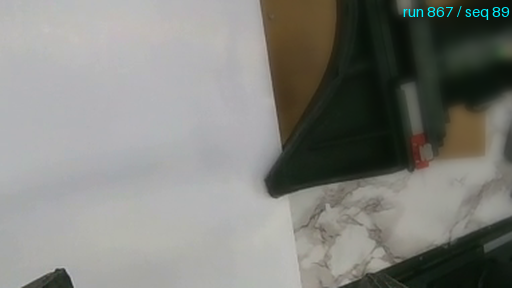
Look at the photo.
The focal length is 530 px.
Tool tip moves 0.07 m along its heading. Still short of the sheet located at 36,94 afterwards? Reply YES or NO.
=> YES
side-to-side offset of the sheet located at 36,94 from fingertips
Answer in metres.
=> 0.110 m left
